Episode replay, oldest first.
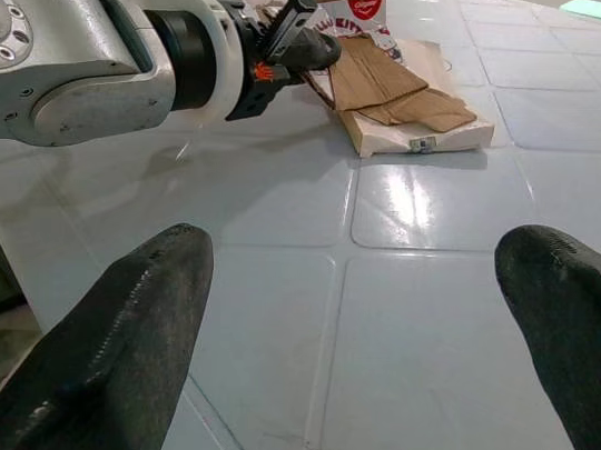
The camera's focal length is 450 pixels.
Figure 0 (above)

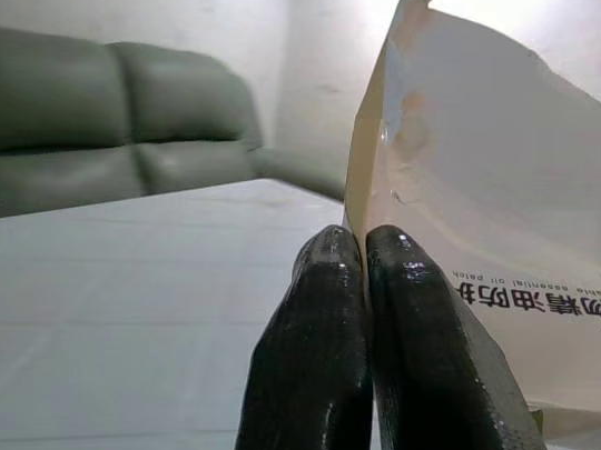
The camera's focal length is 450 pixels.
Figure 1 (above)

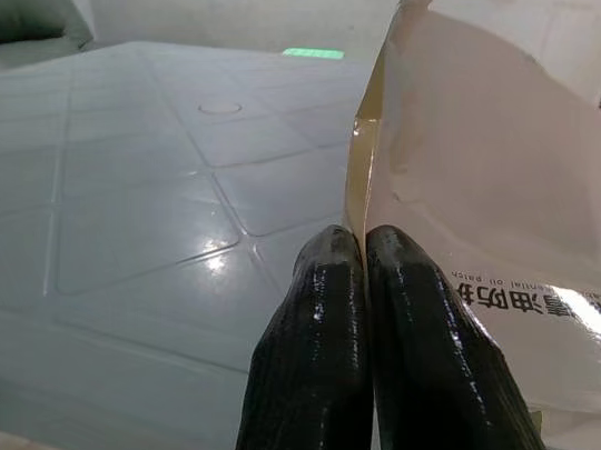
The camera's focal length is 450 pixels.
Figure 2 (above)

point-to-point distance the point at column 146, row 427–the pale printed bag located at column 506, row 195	155 mm
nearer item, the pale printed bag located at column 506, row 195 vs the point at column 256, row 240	the pale printed bag located at column 506, row 195
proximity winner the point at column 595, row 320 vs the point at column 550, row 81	the point at column 595, row 320
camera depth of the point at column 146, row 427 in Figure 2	165 mm
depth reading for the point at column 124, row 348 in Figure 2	194 mm
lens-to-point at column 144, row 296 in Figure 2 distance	224 mm
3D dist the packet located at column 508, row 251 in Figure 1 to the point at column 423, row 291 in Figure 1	91 mm
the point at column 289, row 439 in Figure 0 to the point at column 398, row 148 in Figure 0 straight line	195 mm
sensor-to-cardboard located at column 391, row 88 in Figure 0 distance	316 mm
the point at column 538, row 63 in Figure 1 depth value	169 mm
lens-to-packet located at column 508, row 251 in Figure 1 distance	145 mm
